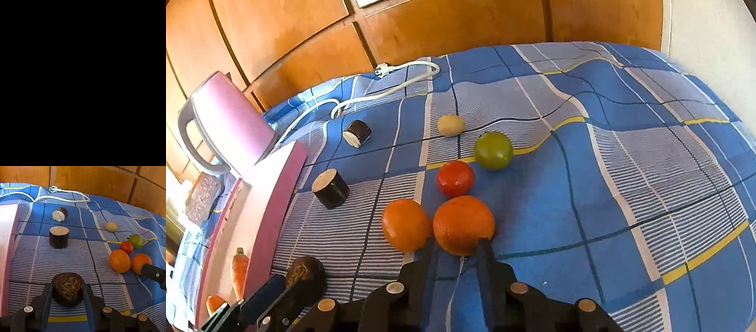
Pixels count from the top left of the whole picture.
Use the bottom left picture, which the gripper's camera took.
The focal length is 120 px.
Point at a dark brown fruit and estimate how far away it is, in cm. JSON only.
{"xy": [68, 290], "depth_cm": 11.8}
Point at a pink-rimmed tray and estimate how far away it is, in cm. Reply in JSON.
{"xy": [9, 244], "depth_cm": 14.4}
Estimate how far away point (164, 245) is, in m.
0.279
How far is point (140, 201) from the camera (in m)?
0.497
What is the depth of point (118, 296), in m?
0.146
